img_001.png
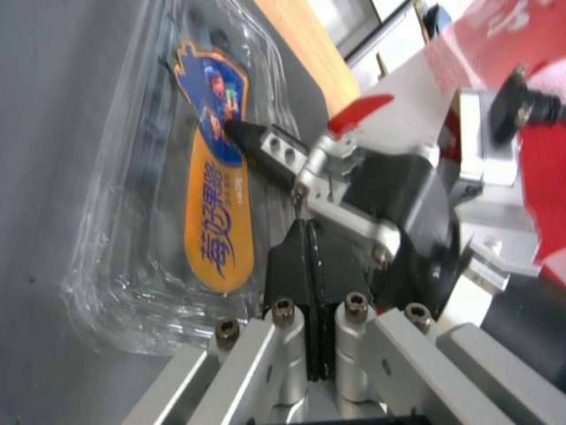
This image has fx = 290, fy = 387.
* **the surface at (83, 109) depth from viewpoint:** 5.0 inches
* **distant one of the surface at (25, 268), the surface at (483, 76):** the surface at (483, 76)
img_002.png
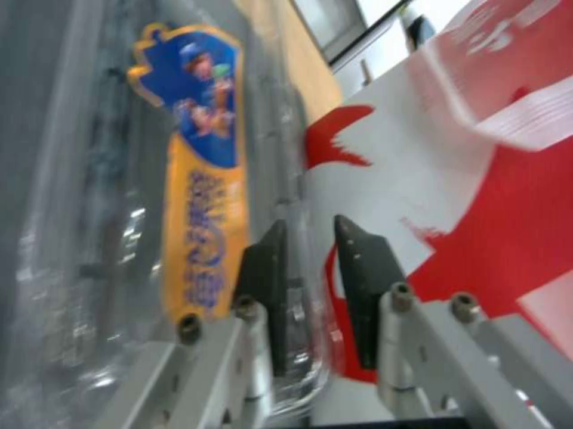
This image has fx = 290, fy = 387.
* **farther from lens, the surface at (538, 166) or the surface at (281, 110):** the surface at (281, 110)
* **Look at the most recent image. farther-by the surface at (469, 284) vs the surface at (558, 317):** 1.1 inches
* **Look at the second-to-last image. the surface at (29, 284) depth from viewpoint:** 3.7 inches
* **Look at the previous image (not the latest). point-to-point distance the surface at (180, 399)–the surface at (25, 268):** 2.6 inches
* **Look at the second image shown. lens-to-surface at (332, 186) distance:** 11.1 inches
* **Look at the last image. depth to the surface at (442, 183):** 7.9 inches
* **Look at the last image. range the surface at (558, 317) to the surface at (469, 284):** 1.5 inches
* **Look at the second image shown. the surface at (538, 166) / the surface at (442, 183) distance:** 2.0 inches
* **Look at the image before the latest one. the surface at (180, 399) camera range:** 2.8 inches
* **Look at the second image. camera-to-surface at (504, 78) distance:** 7.8 inches
